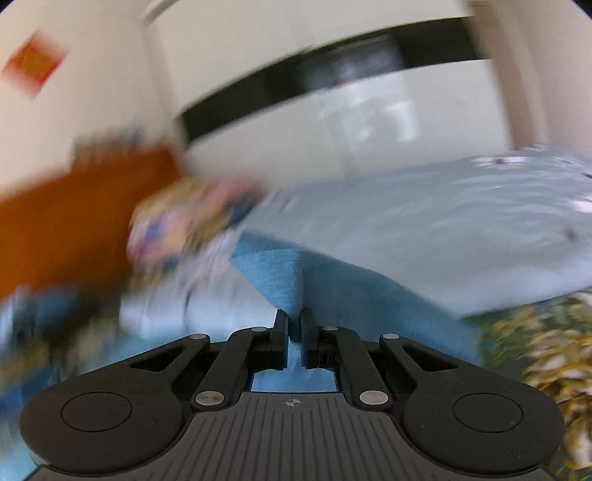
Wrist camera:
Q1. So how far away from us is the spot at pixel (371, 105) in this picture? I need it in cm. Tell me briefly.
A1. Its depth is about 135.6 cm.

Q2. So how far away from us is the spot at pixel (115, 219) in this picture? I need it in cm. Tell me briefly.
A2. Its depth is about 113.0 cm.

Q3. So how far away from us is the spot at pixel (400, 107) in this picture? I need it in cm. Tell me briefly.
A3. Its depth is about 130.5 cm.

